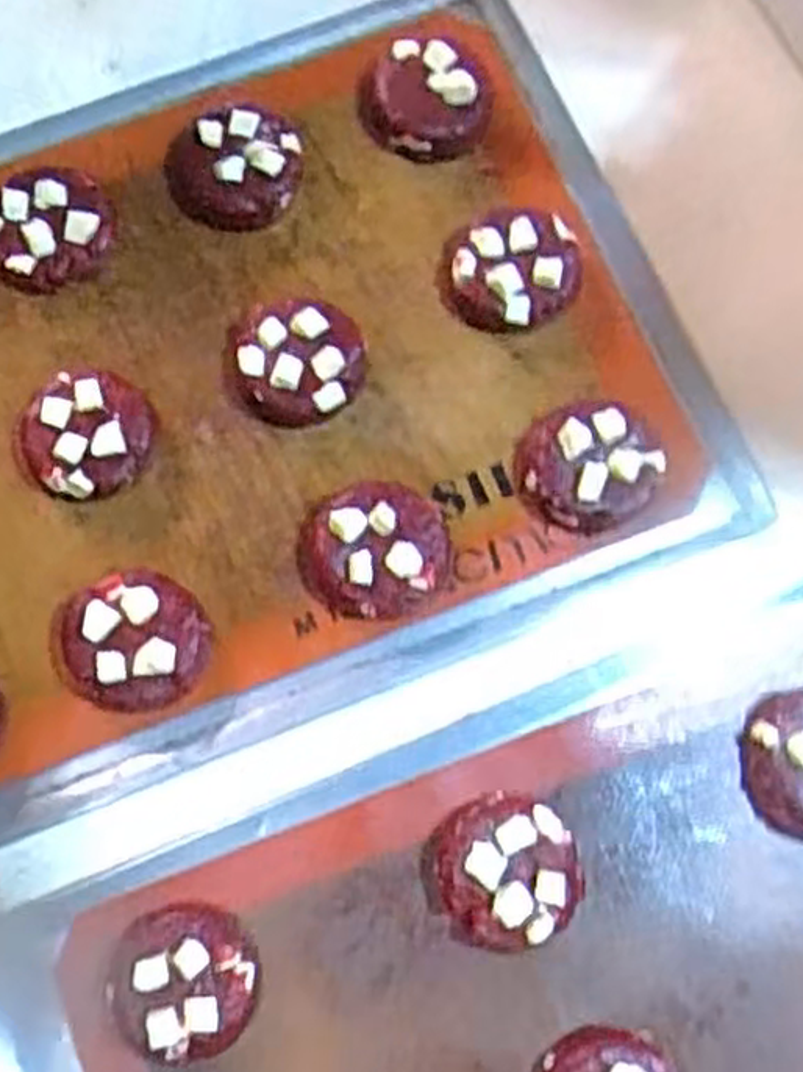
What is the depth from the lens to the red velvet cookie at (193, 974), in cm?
45.8
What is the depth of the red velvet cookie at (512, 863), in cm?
46.4
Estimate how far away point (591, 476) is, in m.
0.492
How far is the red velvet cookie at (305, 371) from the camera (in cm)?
52.2
